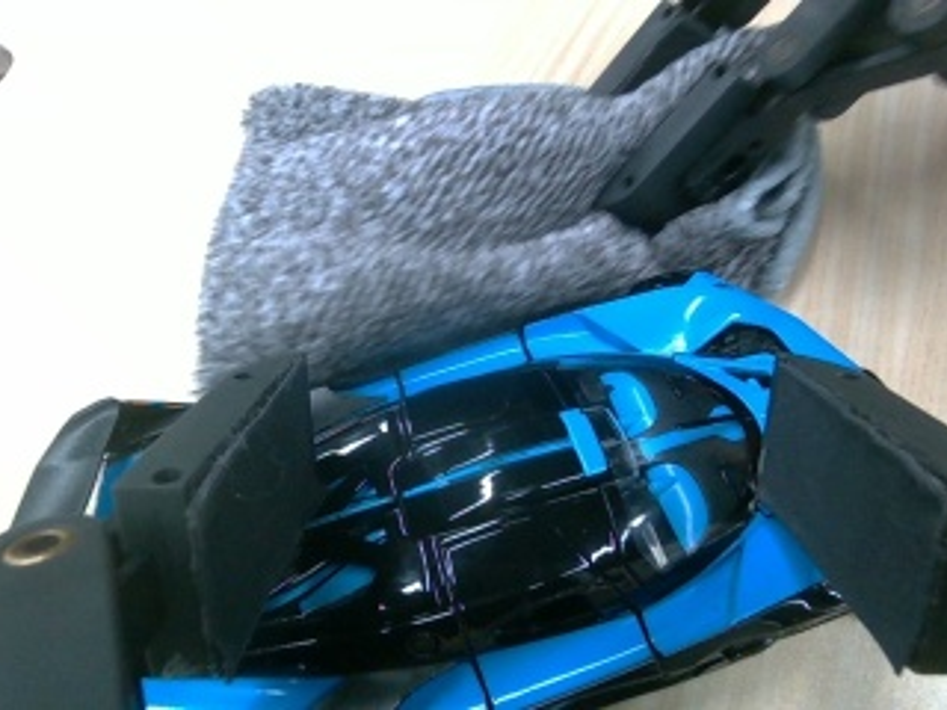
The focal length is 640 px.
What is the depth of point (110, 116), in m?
0.21
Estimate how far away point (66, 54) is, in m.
0.24
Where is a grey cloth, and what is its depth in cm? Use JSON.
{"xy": [412, 229], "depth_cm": 12.8}
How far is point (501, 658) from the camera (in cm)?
9.1
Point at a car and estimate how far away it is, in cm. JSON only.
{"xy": [548, 560], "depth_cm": 9.2}
